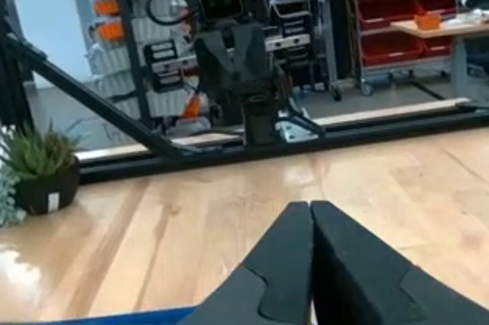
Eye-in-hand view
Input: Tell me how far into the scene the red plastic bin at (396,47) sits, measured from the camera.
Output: 467.3 centimetres
